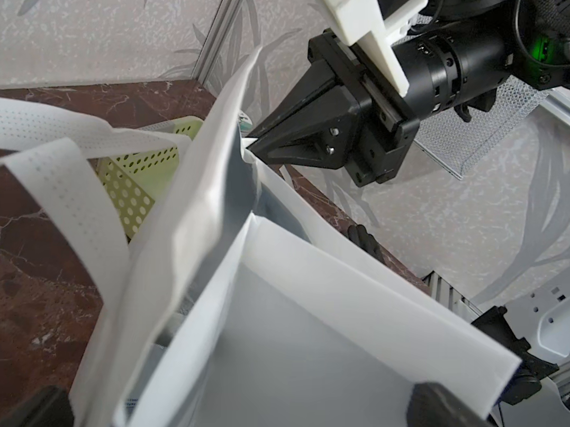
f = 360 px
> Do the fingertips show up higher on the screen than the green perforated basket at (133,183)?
no
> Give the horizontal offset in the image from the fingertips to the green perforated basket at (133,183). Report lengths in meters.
0.118 meters to the left
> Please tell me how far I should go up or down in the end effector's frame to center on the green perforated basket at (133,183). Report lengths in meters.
0.077 meters down
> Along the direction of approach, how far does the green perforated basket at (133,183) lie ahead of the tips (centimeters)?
roughly 30.3 centimeters
